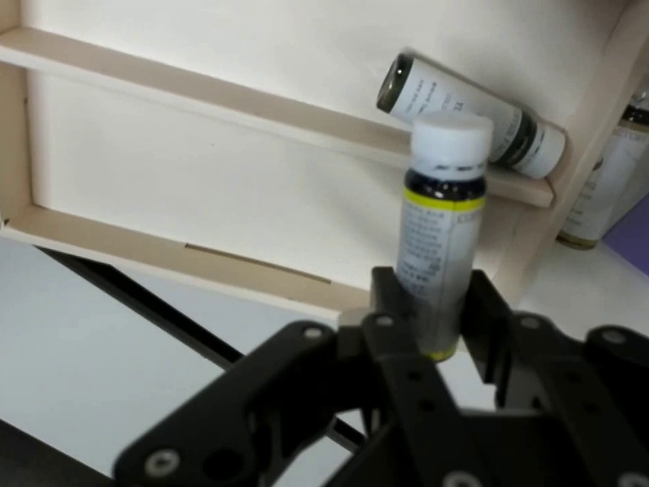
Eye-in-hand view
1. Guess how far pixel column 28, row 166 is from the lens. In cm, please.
25.2 cm
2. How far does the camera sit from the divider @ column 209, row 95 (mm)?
212 mm
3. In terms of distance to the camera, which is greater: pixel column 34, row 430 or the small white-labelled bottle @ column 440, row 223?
pixel column 34, row 430
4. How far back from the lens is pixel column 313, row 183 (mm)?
241 mm
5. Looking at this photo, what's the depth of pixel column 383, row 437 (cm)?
8.9 cm
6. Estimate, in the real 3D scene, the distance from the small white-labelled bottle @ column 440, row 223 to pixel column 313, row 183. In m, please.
0.108 m
